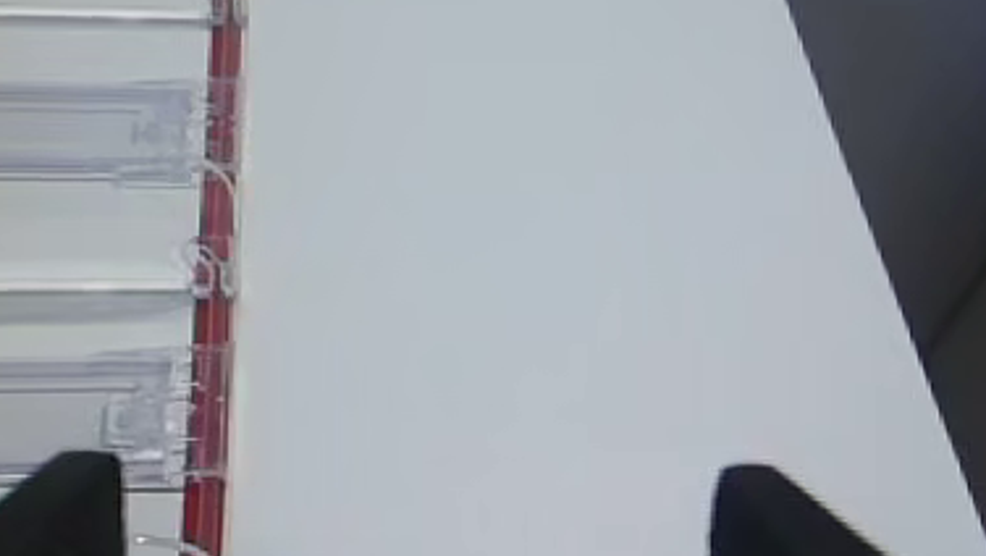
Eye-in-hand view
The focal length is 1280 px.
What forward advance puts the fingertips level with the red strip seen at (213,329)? about 21.5 cm
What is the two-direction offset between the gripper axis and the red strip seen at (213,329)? left 5.9 cm, then down 7.9 cm
